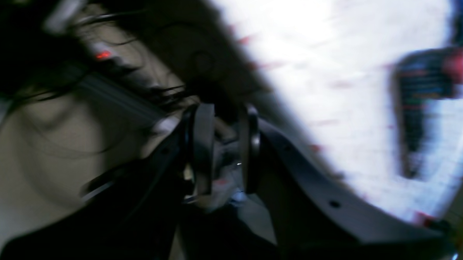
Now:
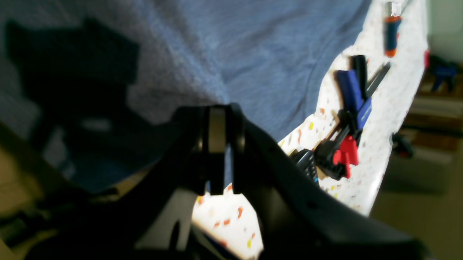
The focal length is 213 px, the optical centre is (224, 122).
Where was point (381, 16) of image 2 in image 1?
out of view
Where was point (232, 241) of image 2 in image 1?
[324, 150]
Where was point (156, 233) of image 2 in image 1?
on the gripper
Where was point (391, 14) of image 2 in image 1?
out of view
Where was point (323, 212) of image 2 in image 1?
on the gripper
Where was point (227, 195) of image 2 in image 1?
[319, 96]
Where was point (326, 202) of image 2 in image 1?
on the gripper
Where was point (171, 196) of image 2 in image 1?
on the gripper
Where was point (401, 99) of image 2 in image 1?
out of view
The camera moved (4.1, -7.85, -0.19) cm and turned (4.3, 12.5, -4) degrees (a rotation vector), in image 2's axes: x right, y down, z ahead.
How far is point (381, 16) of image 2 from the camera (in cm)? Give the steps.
Match in image 1: out of view, so can't triangulate
Estimated depth ≈ 37.5 cm
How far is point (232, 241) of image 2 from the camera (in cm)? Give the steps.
Match in image 1: (324, 150)
Lens distortion: small
Without the rotation = (324, 150) rotated by (-4.3, -12.5, 4) degrees = (270, 169)
Disparity in y = 169 - 241 = -72 px
Pixels from centre = 169 - 122 = 47 px
Depth = (focal length × move down - pixels from centre × move ahead) / disparity = (213 × (-7.85) - 47 × (-0.19)) / (-72) = (-1672.05 - (-8.93)) / (-72) = -1663.12 / (-72) = 23.1 cm
